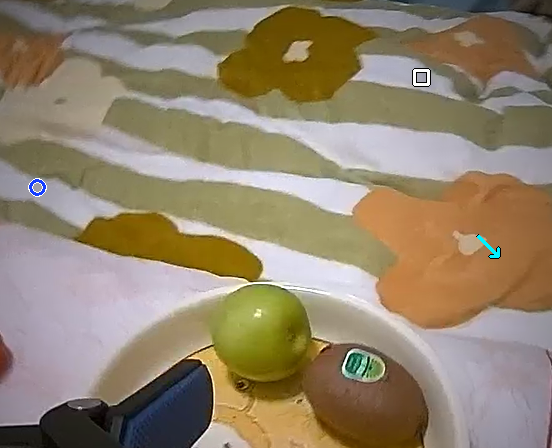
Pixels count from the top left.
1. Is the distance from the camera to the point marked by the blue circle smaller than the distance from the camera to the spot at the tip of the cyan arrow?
No
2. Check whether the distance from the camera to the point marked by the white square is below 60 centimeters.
No
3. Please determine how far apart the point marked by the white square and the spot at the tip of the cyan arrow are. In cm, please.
32.8
